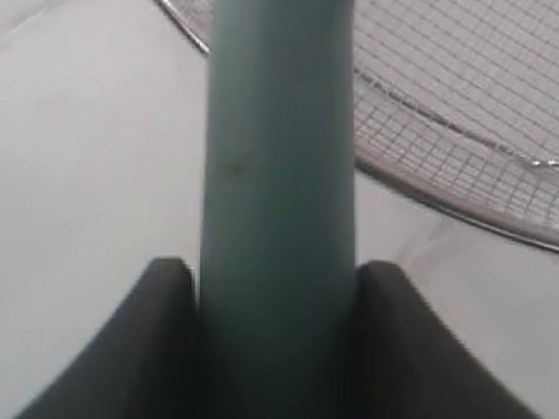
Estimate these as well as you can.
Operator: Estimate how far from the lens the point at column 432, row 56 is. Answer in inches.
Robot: Looks like 13.0 in.
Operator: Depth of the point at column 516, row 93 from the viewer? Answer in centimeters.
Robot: The depth is 32.6 cm.
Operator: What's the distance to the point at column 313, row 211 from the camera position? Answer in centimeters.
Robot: Its depth is about 10.2 cm.
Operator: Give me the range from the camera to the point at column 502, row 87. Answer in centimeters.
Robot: That's 32.7 cm.
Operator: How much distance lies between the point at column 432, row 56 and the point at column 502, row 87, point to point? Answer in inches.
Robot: Looks like 1.2 in.
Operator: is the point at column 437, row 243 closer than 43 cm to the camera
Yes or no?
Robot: Yes.
